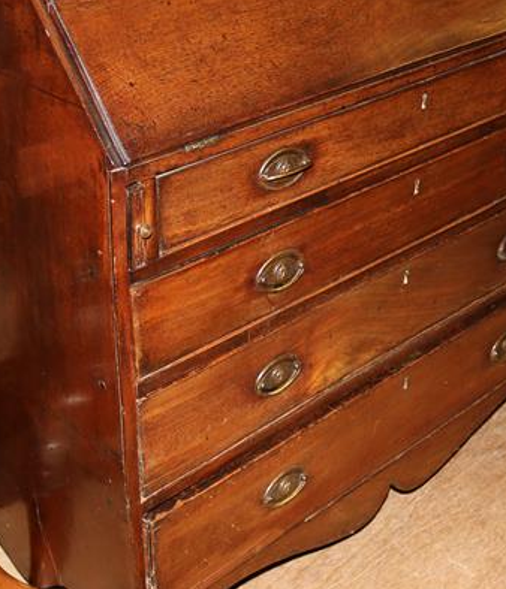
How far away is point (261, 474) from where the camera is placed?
76.0 inches

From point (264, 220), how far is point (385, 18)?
0.38 meters

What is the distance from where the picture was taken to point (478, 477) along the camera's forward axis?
2604 millimetres

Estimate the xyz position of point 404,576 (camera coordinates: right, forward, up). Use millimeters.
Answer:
(294, 2327, -546)

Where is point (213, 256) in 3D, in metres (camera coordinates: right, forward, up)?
(-0.05, 1.64, 0.05)

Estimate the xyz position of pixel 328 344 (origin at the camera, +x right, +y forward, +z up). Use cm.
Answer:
(12, 195, -8)

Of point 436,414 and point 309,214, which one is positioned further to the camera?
point 436,414

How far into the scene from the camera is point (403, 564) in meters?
2.36

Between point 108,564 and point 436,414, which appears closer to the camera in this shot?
point 108,564

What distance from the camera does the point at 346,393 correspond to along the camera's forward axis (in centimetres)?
205

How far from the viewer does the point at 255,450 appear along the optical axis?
191 cm

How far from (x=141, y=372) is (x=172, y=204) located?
25cm

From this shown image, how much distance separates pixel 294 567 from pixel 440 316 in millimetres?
584

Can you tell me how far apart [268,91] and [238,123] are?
8 cm

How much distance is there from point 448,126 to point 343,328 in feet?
1.24

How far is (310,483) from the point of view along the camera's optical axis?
2.06 metres

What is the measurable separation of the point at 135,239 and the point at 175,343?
198 millimetres

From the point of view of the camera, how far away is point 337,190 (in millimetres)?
1797

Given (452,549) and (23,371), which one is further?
(452,549)

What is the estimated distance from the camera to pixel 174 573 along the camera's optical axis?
1858 millimetres

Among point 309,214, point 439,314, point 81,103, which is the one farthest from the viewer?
point 439,314

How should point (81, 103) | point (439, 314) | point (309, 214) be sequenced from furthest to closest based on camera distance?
point (439, 314) → point (309, 214) → point (81, 103)

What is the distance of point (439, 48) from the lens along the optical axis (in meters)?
1.85
